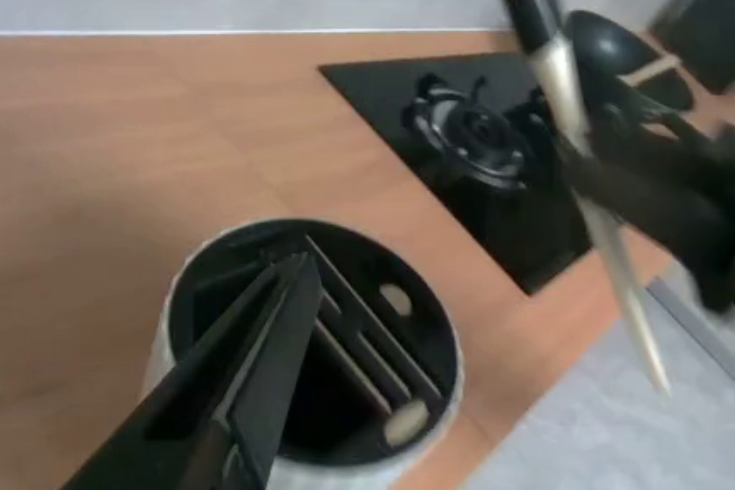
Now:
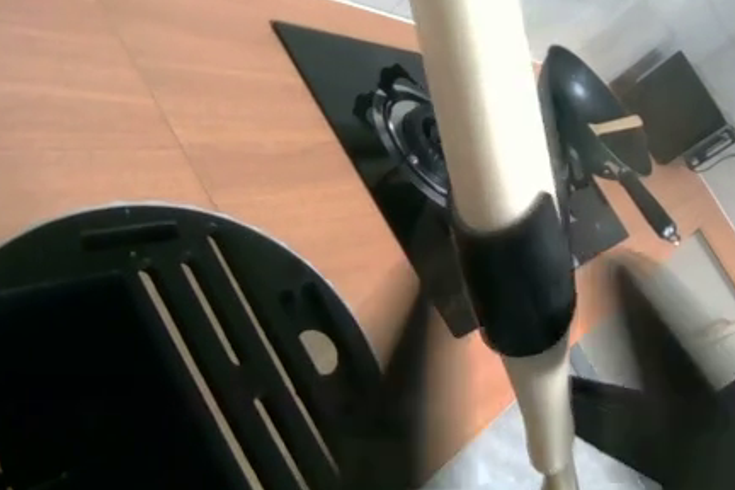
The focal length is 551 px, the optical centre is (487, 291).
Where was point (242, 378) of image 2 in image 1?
[345, 320]
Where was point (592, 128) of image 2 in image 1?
[625, 79]
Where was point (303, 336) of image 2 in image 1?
[382, 289]
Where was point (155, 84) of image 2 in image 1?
[242, 144]
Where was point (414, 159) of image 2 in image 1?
[462, 151]
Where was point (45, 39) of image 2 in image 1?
[161, 133]
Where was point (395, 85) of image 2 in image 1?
[432, 91]
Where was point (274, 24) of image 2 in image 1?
[321, 68]
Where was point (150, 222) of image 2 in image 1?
[259, 231]
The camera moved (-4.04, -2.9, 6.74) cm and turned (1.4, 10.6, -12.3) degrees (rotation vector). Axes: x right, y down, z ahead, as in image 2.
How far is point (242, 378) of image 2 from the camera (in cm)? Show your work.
Match in image 1: (345, 320)
Lens distortion: small
With the camera's turn undone = (345, 320) rotated by (-1.4, -10.6, 12.3) degrees = (225, 291)
Disparity in y = 291 - 378 = -87 px
Pixels from centre = 291 - 291 = 0 px
Depth = (focal length * move down - pixels from centre * move ahead) / disparity = (551 * (-2.9) - 0 * 6.74) / (-87) = (-1597.9 - 0) / (-87) = -1597.9 / (-87) = 18.4 cm
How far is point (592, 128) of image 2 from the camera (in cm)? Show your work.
Match in image 1: (625, 79)
Lens distortion: small
With the camera's turn undone = (625, 79) rotated by (-1.4, -10.6, 12.3) degrees = (559, 123)
Disparity in x = 559 - 592 = -33 px
Pixels from centre = 559 - 487 = 72 px
Depth = (focal length * move right - pixels from centre * move ahead) / disparity = (551 * (-4.04) - 72 * 6.74) / (-33) = (-2226.04 - 485.28) / (-33) = -2711.32 / (-33) = 82.2 cm
